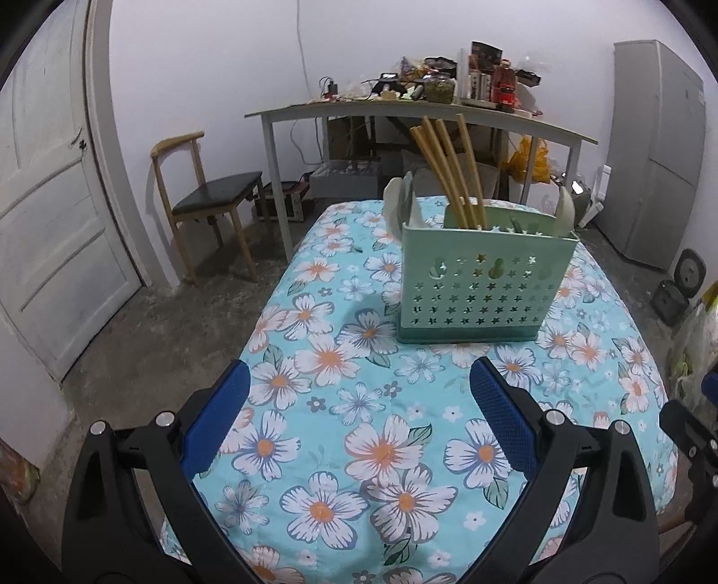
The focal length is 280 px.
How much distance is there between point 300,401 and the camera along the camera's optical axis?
246 millimetres

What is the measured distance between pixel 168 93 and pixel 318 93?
1361mm

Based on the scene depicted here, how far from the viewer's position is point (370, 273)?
0.40 meters

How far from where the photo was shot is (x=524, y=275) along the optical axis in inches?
9.44

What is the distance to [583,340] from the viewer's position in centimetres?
27.4

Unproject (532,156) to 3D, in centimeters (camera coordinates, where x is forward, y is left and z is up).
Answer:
(106.2, -85.0, 64.4)

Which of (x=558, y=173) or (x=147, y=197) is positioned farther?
(x=558, y=173)

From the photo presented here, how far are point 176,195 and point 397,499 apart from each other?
1.43 m

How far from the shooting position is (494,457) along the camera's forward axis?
18.9 cm

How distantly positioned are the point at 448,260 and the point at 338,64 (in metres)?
2.24

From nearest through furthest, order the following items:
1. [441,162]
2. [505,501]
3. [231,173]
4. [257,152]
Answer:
[505,501], [441,162], [231,173], [257,152]

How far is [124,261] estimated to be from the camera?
1069 mm

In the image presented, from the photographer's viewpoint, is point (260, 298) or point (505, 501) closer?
point (505, 501)

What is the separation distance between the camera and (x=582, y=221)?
1527 mm

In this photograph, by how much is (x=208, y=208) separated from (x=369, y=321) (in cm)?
94.0

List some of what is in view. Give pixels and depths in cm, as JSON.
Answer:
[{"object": "floral-clothed bench", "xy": [359, 427], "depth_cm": 22.7}]

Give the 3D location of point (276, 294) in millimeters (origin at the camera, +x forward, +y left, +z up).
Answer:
(376, 119, -11)

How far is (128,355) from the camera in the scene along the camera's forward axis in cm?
85.3
